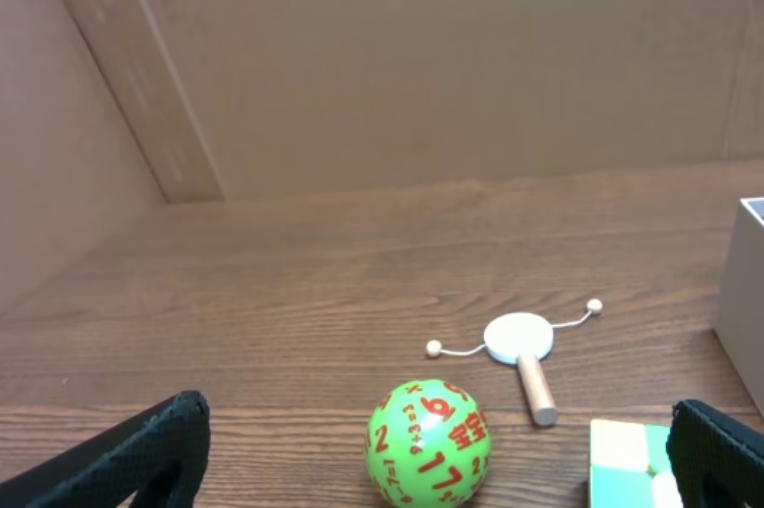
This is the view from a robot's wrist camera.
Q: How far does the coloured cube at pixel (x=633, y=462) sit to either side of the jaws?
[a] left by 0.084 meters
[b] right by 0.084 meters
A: b
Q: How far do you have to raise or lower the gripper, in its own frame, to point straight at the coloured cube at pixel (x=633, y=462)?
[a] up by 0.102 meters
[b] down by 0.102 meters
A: b
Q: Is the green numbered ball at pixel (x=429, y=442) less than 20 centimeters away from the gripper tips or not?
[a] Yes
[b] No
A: a
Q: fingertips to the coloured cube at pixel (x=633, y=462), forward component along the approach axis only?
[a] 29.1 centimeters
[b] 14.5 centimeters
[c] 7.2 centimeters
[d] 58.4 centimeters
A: c
